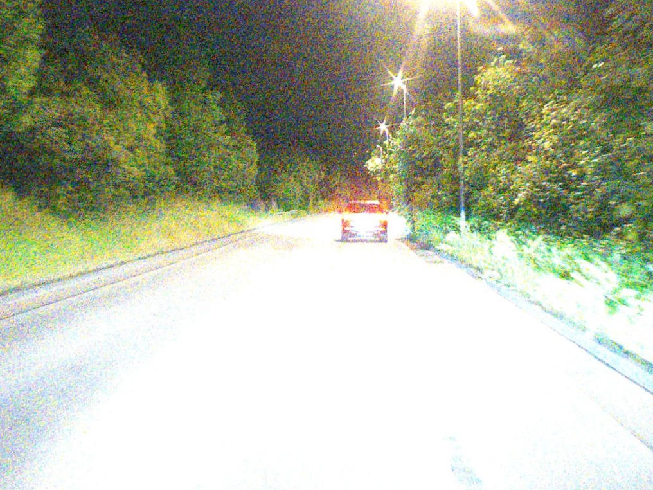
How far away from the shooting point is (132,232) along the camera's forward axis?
2672 centimetres

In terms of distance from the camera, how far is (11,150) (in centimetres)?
2470

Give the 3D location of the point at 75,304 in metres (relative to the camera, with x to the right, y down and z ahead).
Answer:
(-3.69, 0.82, 15.55)

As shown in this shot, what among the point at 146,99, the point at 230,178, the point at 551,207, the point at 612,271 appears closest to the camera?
the point at 612,271

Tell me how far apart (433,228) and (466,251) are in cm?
947

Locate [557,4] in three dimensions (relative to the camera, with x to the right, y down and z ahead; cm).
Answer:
(846, -839, 3731)

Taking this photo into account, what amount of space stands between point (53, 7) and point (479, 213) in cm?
1081

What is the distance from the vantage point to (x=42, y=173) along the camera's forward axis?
2494 centimetres

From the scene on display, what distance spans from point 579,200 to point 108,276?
9.50 metres

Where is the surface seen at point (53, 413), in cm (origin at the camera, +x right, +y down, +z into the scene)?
(-195, 115, 762)

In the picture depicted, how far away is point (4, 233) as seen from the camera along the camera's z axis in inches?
715

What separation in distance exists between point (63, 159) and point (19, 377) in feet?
51.4

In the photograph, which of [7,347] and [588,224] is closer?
[7,347]

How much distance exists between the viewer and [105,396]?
832 cm

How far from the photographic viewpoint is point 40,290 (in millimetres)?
17115

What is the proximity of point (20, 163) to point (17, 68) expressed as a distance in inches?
258

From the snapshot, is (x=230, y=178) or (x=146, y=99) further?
(x=230, y=178)

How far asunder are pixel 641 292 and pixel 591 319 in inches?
70.2

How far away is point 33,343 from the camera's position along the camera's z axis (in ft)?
37.1

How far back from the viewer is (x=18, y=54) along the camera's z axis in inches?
745

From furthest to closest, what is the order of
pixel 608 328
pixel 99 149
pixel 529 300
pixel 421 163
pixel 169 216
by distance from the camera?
1. pixel 421 163
2. pixel 169 216
3. pixel 99 149
4. pixel 529 300
5. pixel 608 328

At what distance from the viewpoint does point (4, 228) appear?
18.1 metres
